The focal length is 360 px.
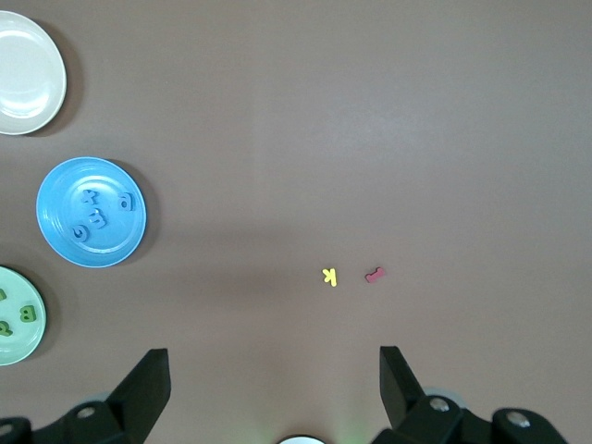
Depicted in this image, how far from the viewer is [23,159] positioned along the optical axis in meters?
0.646

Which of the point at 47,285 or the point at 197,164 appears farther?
the point at 47,285

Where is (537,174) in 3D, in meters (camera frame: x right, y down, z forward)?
(0.416, -0.085, 0.615)

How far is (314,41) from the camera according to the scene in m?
0.598

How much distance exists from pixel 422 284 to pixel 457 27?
442 mm

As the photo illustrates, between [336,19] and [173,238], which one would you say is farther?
[173,238]

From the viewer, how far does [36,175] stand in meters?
0.649

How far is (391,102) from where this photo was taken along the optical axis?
23.91 inches

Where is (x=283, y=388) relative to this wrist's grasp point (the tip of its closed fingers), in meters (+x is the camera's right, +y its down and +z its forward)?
(-0.017, 0.262, 0.529)

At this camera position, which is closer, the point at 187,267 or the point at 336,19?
the point at 336,19

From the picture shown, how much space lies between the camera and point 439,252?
2.108 feet

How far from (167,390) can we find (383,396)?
0.290 ft

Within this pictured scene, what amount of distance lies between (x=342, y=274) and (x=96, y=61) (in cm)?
57.3

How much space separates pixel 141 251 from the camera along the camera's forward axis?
0.663 metres

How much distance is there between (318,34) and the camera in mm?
596

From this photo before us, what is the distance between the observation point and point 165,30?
23.79 inches

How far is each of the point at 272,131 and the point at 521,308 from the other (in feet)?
1.818

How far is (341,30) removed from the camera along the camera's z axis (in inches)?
23.36

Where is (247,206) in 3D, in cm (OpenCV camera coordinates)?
(-9.1, -3.0, 64.4)

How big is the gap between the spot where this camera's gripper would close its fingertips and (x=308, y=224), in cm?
48.5

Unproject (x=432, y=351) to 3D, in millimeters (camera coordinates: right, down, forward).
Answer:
(253, 240, 671)

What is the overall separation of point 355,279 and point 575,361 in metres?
0.442

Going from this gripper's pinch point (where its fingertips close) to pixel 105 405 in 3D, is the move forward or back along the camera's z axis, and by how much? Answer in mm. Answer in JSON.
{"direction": "back", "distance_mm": 58}

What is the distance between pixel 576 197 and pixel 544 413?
41.4 centimetres

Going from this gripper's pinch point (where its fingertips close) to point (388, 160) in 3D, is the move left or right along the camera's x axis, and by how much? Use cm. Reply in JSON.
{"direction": "right", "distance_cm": 16.7}
